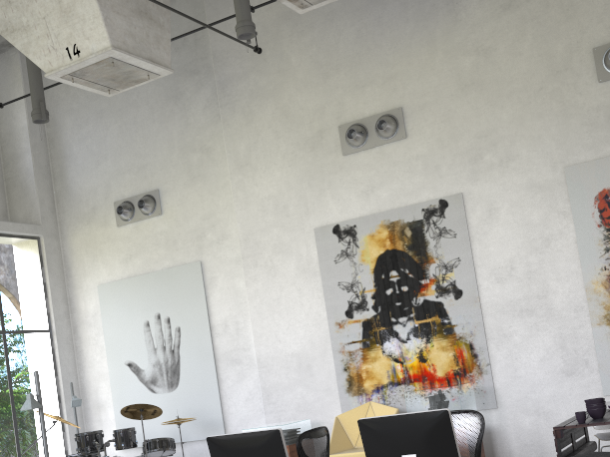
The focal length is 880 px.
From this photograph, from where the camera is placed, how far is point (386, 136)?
12896mm

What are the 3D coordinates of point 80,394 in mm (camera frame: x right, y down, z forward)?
(-4192, 3093, 16018)

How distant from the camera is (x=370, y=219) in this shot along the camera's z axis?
13.0m

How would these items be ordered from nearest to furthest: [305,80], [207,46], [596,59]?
[596,59] < [305,80] < [207,46]

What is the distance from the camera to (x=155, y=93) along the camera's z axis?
15683mm

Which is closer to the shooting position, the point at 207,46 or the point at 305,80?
the point at 305,80

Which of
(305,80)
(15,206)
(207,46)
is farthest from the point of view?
(15,206)

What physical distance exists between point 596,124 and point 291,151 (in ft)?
14.8

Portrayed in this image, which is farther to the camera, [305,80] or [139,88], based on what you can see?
[139,88]

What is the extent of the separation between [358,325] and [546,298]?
9.02ft

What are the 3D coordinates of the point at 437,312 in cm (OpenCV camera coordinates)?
(187, 120, 1239)

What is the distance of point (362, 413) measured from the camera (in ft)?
40.5

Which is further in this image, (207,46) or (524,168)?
(207,46)

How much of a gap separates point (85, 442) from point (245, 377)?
109 inches

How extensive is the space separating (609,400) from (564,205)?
103 inches

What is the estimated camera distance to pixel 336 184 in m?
13.3

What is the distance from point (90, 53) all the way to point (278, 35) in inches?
159

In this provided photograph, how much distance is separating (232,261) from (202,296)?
0.83 metres

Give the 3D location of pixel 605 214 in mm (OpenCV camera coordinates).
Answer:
(3845, -170, 11440)

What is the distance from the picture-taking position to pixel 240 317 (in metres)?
14.5

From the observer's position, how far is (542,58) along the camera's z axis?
12.0m

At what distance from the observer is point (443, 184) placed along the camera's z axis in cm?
1253

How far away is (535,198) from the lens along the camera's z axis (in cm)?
1190
